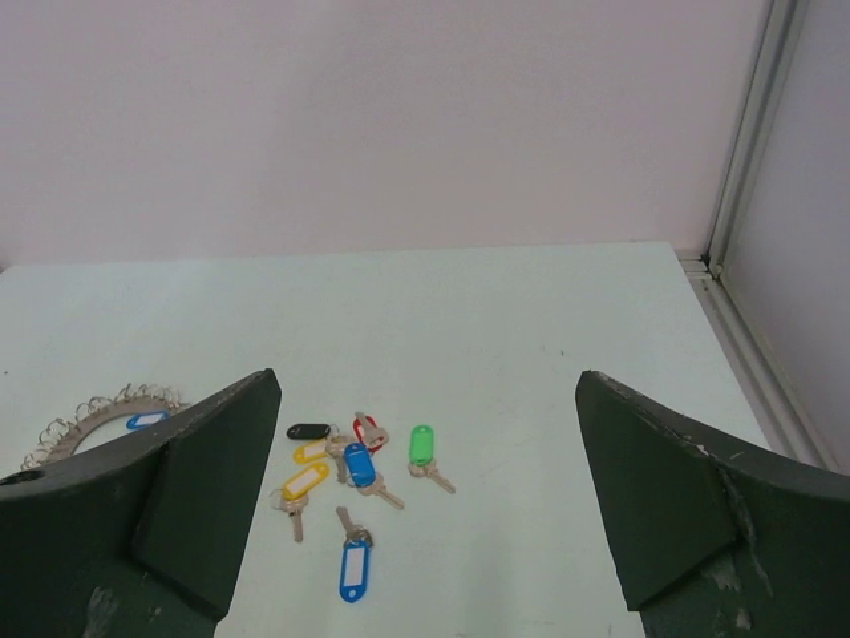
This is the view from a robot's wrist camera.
Is the keys at x=360, y=465 rightward of where the gripper currently is? (Y/N)
Answer:
N
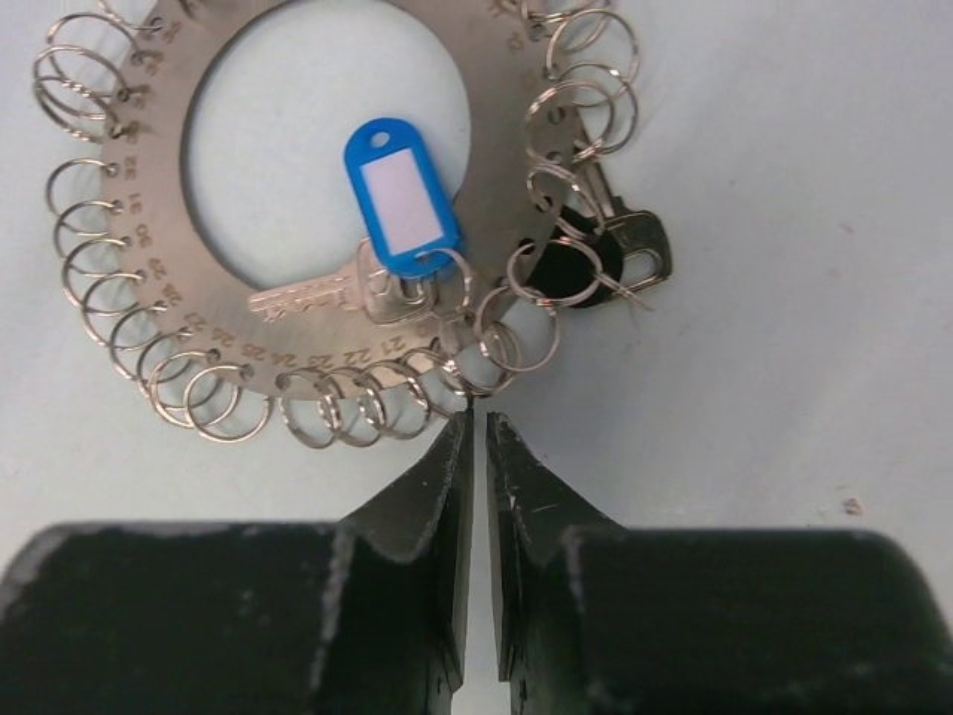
Is the black-headed key at x=574, y=268 rightward of where the gripper currently is? (Y/N)
Answer:
Y
